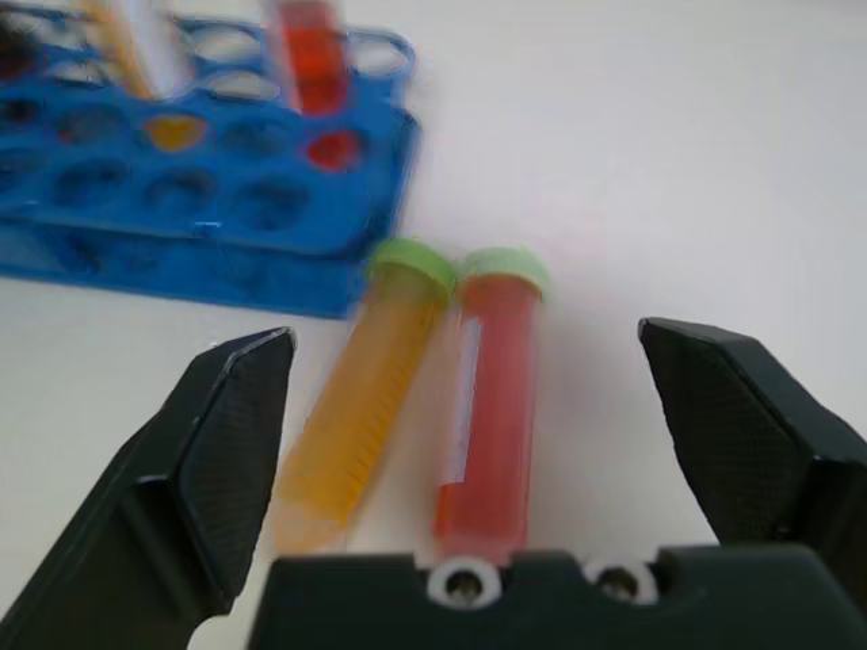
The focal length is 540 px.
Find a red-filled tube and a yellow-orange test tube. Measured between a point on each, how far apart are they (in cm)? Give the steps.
Red-filled tube: at (485, 481), depth ~ 15.6 cm
Yellow-orange test tube: at (329, 466), depth ~ 16.1 cm
Difference in the image plane ~ 4.6 cm
Depth difference = 16.1 - 15.6 = 0.5 cm
Straight-line distance = sqrt(difference in the image plane**2 + depth difference**2) = sqrt(4.6**2 + 0.5**2) = 4.6 cm
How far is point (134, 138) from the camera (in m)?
0.21
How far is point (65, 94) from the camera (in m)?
0.23
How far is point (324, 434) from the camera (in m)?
0.17
